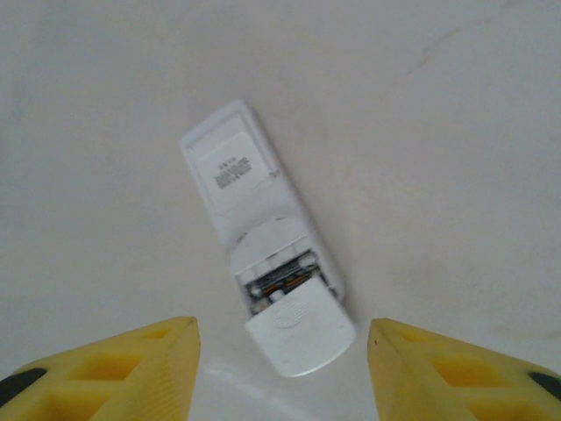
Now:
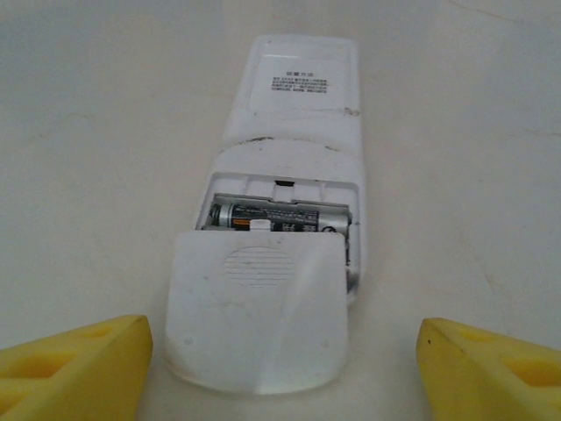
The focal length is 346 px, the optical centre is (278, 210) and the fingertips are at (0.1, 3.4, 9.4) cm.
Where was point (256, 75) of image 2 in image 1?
[204, 183]
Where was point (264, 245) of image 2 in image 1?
[285, 302]
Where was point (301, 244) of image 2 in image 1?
[303, 293]
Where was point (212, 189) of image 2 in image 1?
[240, 283]
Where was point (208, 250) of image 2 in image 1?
[264, 322]
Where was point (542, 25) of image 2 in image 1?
out of view
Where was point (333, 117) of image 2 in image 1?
[267, 187]
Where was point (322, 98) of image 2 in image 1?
[252, 175]
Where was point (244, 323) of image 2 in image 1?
[301, 341]
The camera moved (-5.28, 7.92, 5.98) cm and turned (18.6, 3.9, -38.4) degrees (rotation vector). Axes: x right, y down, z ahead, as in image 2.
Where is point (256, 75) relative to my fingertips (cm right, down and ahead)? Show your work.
In image 1: (204, 183)
Lens distortion: small
Corrected for the turn = (204, 183) rotated by (-18.6, -3.9, 38.4) degrees = (177, 239)
Shift in y = 239 - 75 = 164 px
Pixels from centre = 239 - 210 = 29 px
Depth = (focal length * move down - pixels from centre * move ahead) / shift = (346 * 7.92 - 29 * 5.98) / 164 = (2740.32 - 173.42) / 164 = 2566.9 / 164 = 15.7 cm
Right of the camera = (x - centre x) * depth / focal length = (256 - 278) * 15.7 / 346 = -1.0 cm
Down from the camera = (y - centre y) * depth / focal length = (75 - 210) * 15.7 / 346 = -6.1 cm
From the fingertips = (right, down, depth) - fingertips = (-1.0, -6.1, 15.7) - (0.1, 3.4, 9.4) = (-1.1, -9.5, 6.3) cm
If I closed now, would that point be between the fingertips? no
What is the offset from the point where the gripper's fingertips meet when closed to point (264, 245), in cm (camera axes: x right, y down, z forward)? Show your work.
In image 1: (285, 302)
Lens distortion: small
Corrected for the turn = (285, 302) rotated by (-18.6, -3.9, 38.4) degrees = (154, 403)
Shift in y = 403 - 245 = 158 px
Pixels from centre = 403 - 210 = 193 px
Depth = (focal length * move down - pixels from centre * move ahead) / shift = (346 * 7.92 - 193 * 5.98) / 158 = (2740.32 - 1154.14) / 158 = 1586.18 / 158 = 10.0 cm
Right of the camera = (x - centre x) * depth / focal length = (264 - 278) * 10.0 / 346 = -0.4 cm
Down from the camera = (y - centre y) * depth / focal length = (245 - 210) * 10.0 / 346 = 1.0 cm
From the fingertips = (right, down, depth) - fingertips = (-0.4, 1.0, 10.0) - (0.1, 3.4, 9.4) = (-0.5, -2.4, 0.6) cm
If I closed now, would that point be between the fingertips? no
